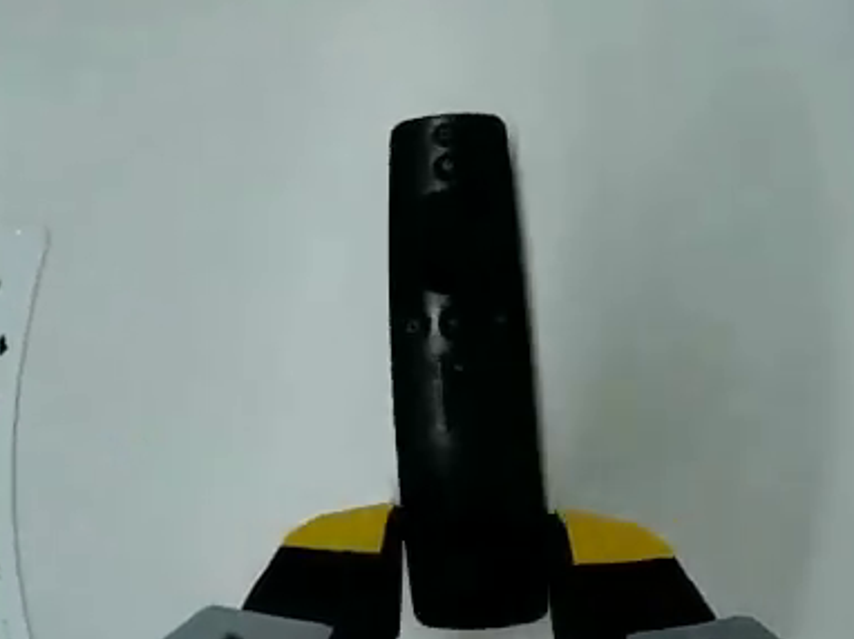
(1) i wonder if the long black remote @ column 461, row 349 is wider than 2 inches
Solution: No.
